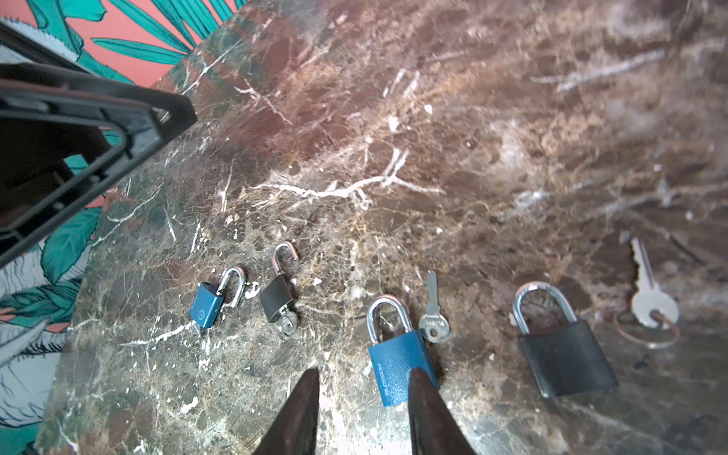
**If a vertical line swept across the image from right to left, which would it hit last: the loose key at pixel (433, 319) or the small blue padlock at pixel (206, 305)?**
the small blue padlock

**Panning a tight window horizontally from the loose key at pixel (433, 319) toward the small blue padlock at pixel (206, 305): is that a pan to the left or right?**
left

**If a background remover erased everything farther away than the nearer of the small blue padlock at pixel (206, 305) and the loose key at pixel (433, 319), would the small blue padlock at pixel (206, 305) be erased?**
yes

**A robot ignoring depth compares the image sizes of the ringed key at pixel (650, 303) and the small black padlock at pixel (278, 302). Would it overestimate or underestimate the true size of the small black padlock at pixel (278, 302) relative to the ringed key at pixel (650, 303)?**
underestimate

**Under the convention that brightness falls off with distance from the lens in a depth image, which object shows up more dimly, the small blue padlock at pixel (206, 305) or the loose key at pixel (433, 319)?**
the small blue padlock

**Always grabbing the rightmost remaining item in view, which of the ringed key at pixel (650, 303) or the small black padlock at pixel (278, 302) gets picked second?**
the small black padlock

